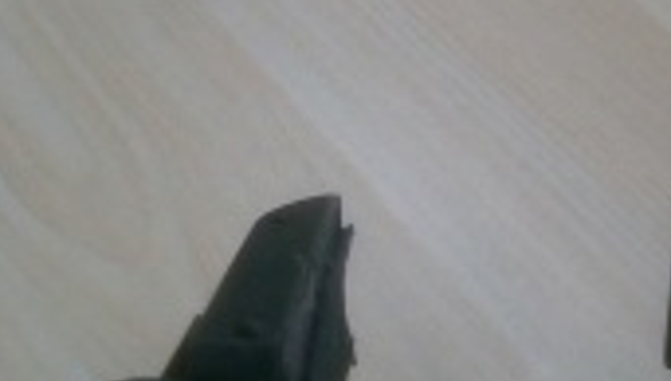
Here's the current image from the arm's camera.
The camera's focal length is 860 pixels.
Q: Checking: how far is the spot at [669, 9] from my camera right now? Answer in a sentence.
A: The camera sees the spot at [669, 9] at a depth of 7.8 inches.
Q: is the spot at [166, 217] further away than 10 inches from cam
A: No
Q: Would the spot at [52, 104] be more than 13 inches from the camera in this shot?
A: No
